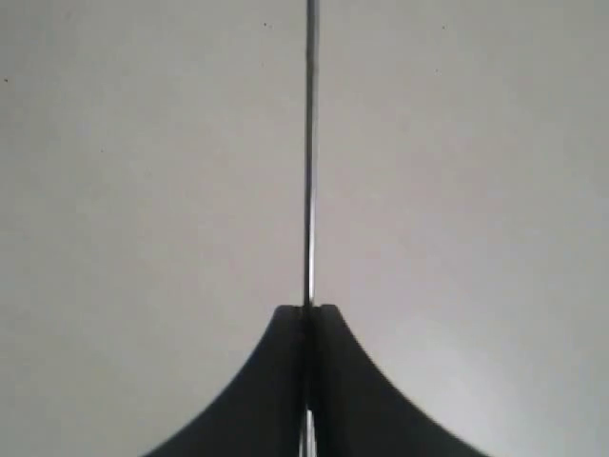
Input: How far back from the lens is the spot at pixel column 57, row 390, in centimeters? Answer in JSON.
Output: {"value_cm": 19.8}
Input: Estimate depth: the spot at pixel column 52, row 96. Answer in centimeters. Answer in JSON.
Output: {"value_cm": 19.0}
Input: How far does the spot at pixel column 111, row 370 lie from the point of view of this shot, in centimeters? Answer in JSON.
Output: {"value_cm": 20.6}
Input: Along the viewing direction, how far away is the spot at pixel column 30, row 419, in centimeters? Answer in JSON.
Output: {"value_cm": 19.5}
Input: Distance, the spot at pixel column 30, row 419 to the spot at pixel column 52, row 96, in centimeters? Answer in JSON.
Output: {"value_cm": 13.2}
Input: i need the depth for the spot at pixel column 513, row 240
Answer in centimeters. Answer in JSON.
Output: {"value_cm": 28.9}
